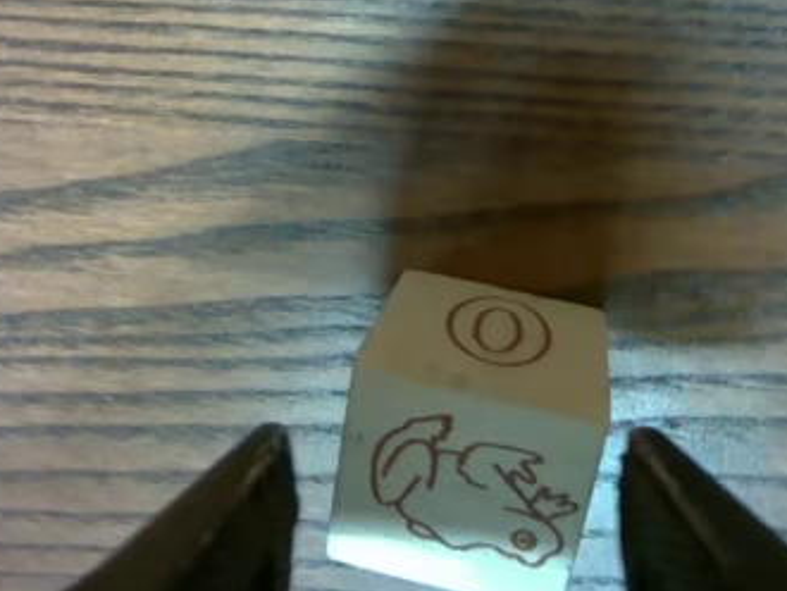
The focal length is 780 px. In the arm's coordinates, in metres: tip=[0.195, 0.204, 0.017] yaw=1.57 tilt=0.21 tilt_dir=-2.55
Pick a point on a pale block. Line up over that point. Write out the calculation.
Pale block: at (478, 389)
Spot straight below the gripper: (452, 469)
Error right in the image ≈ 0.003 m
Error up in the image ≈ 0.011 m
Image right, in the arm's axes = (cos(yaw), sin(yaw)) = (cos(1.57), sin(1.57)) = (0.001, 1.000)
Image up, in the arm's axes = (-sin(yaw), cos(yaw)) = (-1.000, 0.001)
Move = error right × image right + error up × image up = 0.003 × (0.001, 1.000) + 0.011 × (-1.000, 0.001) = (-0.011, 0.003) m
New position = tip + move = (0.195, 0.204) + (-0.011, 0.003) = (0.184, 0.207) m
Length of the move = √((-0.011)² + 0.003²) = 0.011 m
Lined up before moving (within 0.02 m)? 0.011 < 0.02, so yes
